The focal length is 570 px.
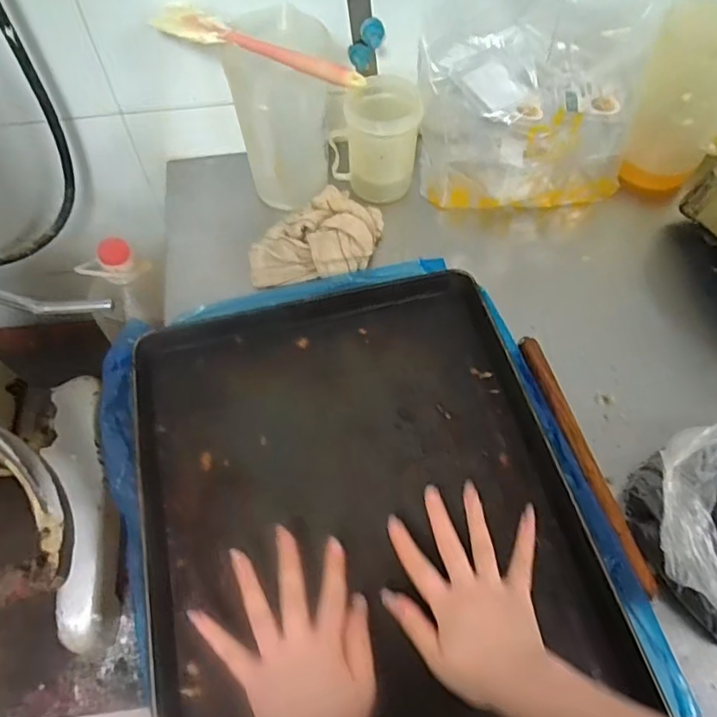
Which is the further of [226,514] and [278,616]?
[226,514]

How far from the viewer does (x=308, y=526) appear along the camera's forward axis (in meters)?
0.551

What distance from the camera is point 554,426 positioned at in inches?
23.15

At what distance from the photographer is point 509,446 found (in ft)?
1.927

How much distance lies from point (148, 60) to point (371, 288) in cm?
40.4

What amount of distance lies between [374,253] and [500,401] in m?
0.265

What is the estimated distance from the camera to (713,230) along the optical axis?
2.324 feet

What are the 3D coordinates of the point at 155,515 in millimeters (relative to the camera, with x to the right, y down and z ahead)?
(-198, 153, 554)

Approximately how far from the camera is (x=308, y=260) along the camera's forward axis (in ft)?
2.352

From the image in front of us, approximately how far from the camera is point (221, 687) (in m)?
0.495

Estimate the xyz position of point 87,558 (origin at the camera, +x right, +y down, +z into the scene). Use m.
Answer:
(-0.382, 0.281, 0.800)

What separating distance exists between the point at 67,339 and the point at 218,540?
2.523 feet

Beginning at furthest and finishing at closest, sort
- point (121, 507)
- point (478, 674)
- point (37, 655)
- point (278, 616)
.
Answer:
point (37, 655)
point (121, 507)
point (278, 616)
point (478, 674)

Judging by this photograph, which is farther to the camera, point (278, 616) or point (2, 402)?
point (2, 402)

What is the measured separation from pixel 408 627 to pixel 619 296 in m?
0.491

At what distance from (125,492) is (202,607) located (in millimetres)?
132

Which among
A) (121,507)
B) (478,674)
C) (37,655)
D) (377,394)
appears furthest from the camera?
(37,655)

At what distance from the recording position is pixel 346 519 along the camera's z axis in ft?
1.818

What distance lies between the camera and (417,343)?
66.0cm

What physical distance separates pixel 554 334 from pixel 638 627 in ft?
1.069

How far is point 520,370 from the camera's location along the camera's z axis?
618mm

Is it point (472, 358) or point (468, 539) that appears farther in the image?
point (472, 358)

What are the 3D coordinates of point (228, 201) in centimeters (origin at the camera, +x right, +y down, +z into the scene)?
(-18.8, -22.8, 82.3)
